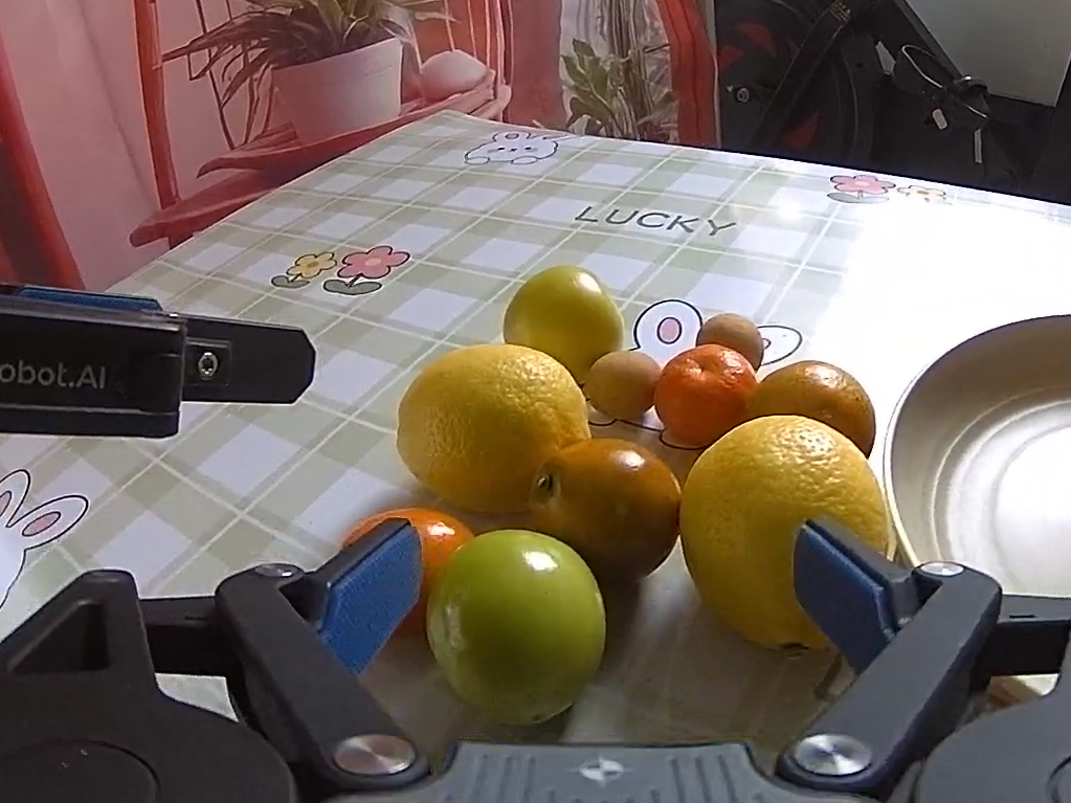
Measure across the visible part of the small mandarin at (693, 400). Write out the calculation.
Real span ≈ 3.9 cm
Opposite edges: (661, 423), (750, 360)
Span in pixels = √((750 − 661)² + (423 − 360)²) = 109 px
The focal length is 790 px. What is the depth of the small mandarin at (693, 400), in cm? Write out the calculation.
Distance = focal length × real span / span in pixels = 790 × 3.9 / 109 = 28.3 cm
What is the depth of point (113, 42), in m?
0.573
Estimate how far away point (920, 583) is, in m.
0.098
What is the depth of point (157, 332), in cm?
12.7
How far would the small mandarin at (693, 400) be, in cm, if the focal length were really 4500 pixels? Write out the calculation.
Distance = focal length × real span / span in pixels = 4500 × 3.9 / 109 = 161.0 cm
